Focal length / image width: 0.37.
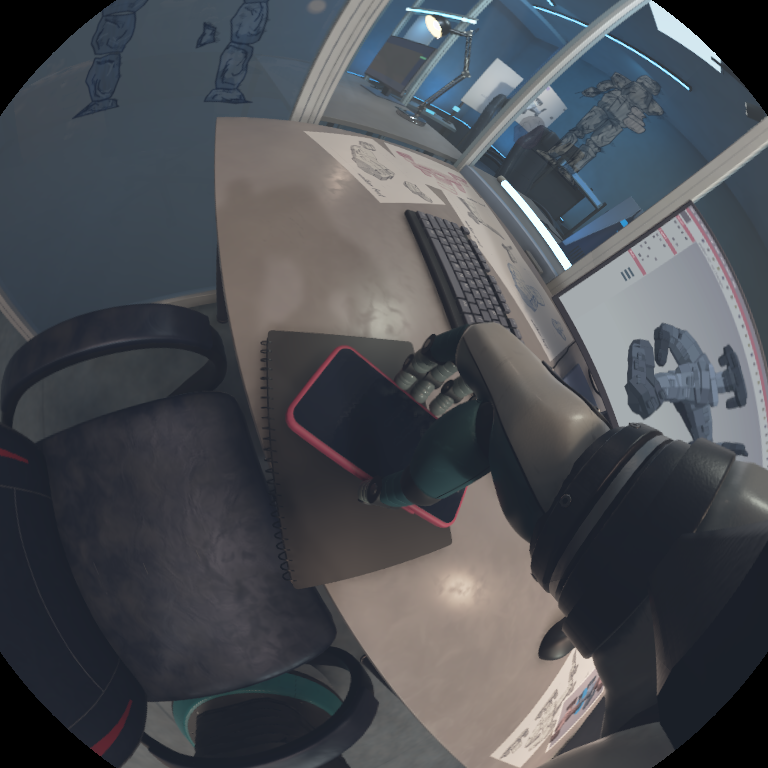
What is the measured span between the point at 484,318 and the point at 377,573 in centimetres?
33.1

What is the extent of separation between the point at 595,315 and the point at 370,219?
39.3 cm

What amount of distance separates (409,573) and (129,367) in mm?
1080

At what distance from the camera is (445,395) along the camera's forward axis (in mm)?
209

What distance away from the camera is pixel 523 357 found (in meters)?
0.099

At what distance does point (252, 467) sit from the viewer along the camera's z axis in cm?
40.7

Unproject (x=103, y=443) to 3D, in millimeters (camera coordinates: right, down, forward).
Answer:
(-436, 92, 276)

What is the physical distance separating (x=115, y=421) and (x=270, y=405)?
345 mm

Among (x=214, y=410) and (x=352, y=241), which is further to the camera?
(x=214, y=410)

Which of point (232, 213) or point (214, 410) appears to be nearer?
point (232, 213)

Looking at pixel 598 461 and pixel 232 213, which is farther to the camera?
pixel 232 213

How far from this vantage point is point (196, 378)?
0.437 m

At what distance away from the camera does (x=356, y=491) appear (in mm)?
212

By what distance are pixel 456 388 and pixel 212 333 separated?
33.1cm

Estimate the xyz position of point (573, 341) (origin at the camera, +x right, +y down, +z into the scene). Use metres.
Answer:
(0.472, -0.106, 0.588)

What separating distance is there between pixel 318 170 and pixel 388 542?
1.745ft

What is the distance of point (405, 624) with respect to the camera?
19.1cm

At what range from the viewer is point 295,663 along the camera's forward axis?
27.8 centimetres

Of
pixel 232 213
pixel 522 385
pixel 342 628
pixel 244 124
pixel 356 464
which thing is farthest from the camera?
pixel 342 628

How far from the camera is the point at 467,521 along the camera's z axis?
0.262 m

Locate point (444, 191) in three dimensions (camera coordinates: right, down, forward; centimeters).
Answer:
(14.7, -46.9, 56.6)

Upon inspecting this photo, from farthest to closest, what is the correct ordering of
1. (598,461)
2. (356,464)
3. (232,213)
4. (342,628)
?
(342,628), (232,213), (356,464), (598,461)

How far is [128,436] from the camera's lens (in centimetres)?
30.4
